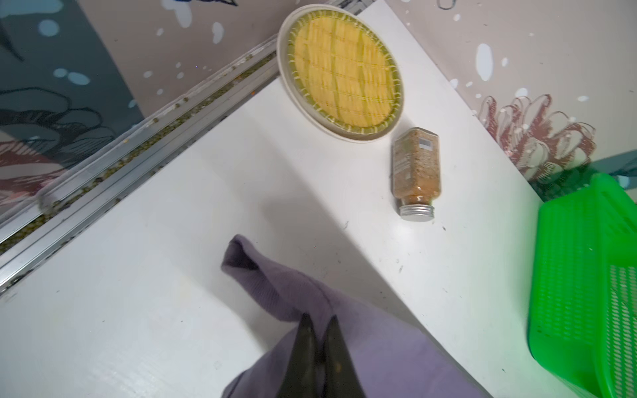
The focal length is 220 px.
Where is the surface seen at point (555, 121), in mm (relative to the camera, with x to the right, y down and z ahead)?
(458, -131, 427)

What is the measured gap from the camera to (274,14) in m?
0.324

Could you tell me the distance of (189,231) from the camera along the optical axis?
21.6cm

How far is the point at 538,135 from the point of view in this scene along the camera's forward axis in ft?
1.492

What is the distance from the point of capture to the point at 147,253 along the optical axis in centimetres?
20.0

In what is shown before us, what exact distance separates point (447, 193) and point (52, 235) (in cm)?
49.1

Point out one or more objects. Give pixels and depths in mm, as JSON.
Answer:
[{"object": "woven plate", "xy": [339, 72], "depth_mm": 321}]

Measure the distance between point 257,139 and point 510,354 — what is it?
48.5cm

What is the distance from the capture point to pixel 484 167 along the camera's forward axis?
0.434 metres

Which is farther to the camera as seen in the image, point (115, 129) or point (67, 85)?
point (115, 129)

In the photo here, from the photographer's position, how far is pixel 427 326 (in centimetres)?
30.1

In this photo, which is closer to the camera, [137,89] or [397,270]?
[137,89]

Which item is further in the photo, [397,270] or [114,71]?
[397,270]

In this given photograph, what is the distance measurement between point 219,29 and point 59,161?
8.05 inches

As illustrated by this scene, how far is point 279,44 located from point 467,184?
375mm

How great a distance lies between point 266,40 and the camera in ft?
1.158

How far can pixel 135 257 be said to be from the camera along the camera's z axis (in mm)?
196

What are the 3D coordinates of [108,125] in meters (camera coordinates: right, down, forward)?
(-0.213, -0.066, 0.228)
